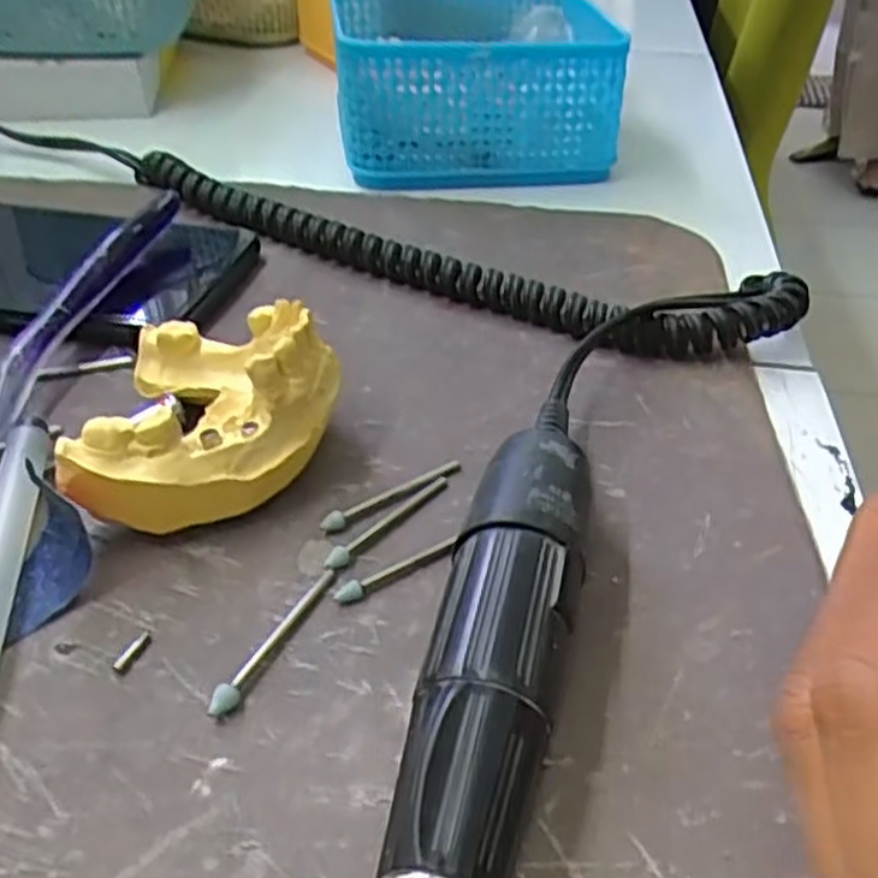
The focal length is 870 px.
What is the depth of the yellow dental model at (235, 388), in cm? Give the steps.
Edges: (55, 442), (320, 442)
True size ~ 6.9 cm
Size in pixels = 320 - 55 = 265 px
Distance = focal length * true size / size in pixels = 870 * 6.9 / 265 = 22.7 cm
